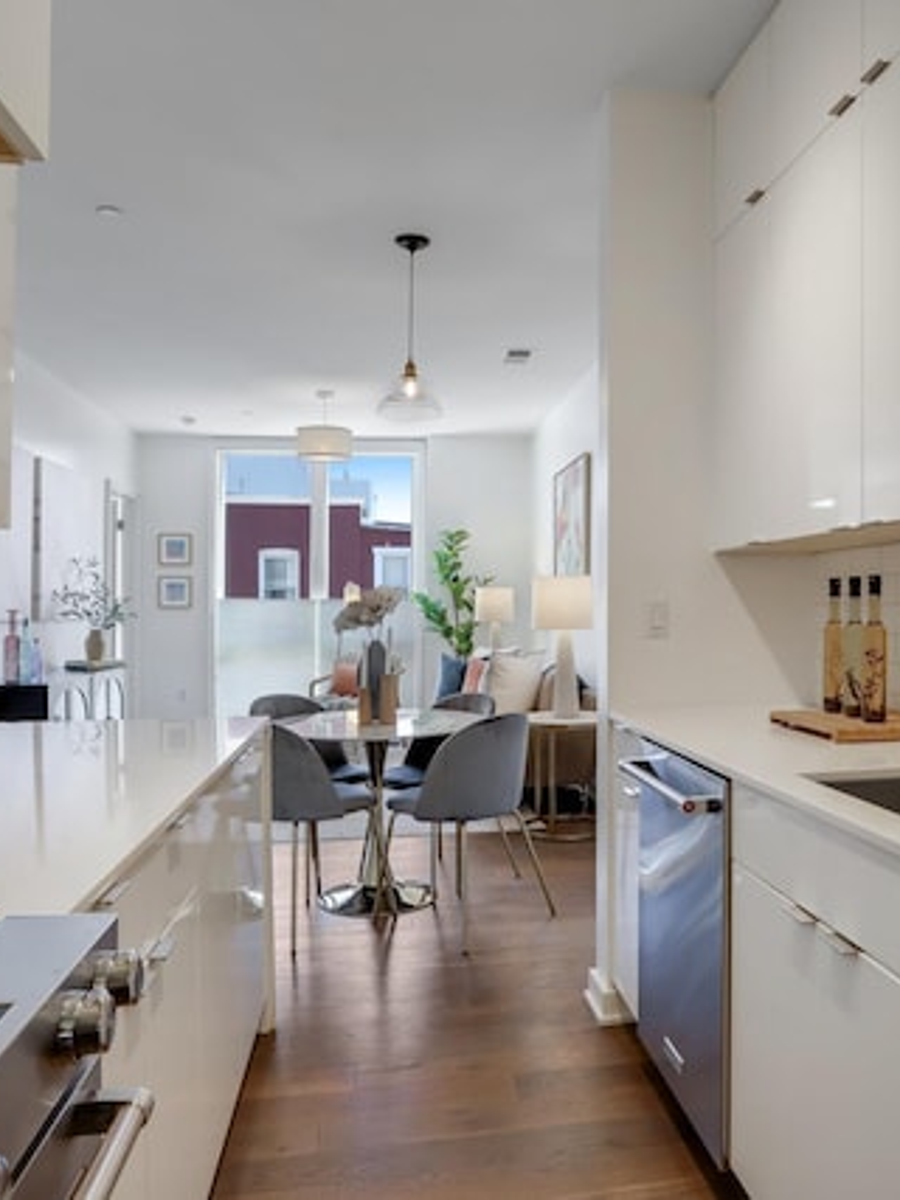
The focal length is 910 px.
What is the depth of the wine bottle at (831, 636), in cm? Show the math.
Endpoints: (833, 576), (832, 713)
True size ≈ 35.4 cm
Size in pixels = √((833 − 832)² + (713 − 576)²) = 137 px
Depth = focal length × true size / size in pixels = 910 × 35.4 / 137 = 235.1 cm
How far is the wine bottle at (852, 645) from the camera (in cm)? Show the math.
Endpoints: (853, 574), (851, 716)
True size ≈ 36.2 cm
Size in pixels = √((853 − 851)² + (716 − 574)²) = 142 px
Depth = focal length × true size / size in pixels = 910 × 36.2 / 142 = 232.0 cm
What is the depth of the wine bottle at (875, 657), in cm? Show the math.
Endpoints: (873, 574), (873, 723)
True size ≈ 35.3 cm
Size in pixels = 723 − 574 = 149 px
Depth = focal length × true size / size in pixels = 910 × 35.3 / 149 = 215.6 cm
